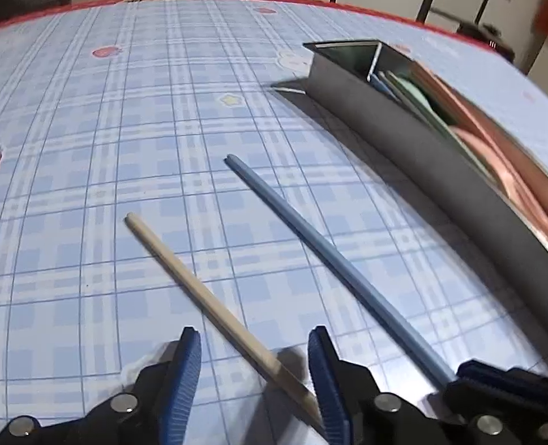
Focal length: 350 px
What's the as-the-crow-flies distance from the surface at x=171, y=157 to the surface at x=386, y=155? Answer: 13.7 centimetres.
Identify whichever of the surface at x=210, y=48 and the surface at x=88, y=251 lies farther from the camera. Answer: The surface at x=210, y=48.
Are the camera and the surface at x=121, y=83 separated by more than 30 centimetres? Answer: No.
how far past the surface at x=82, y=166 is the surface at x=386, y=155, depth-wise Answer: 4.8 centimetres.
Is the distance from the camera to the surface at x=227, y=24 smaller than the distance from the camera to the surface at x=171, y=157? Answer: No.
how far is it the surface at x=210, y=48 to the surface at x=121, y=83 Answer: 9.8 centimetres.
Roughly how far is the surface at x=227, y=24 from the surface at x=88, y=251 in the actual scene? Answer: 31.3 centimetres.
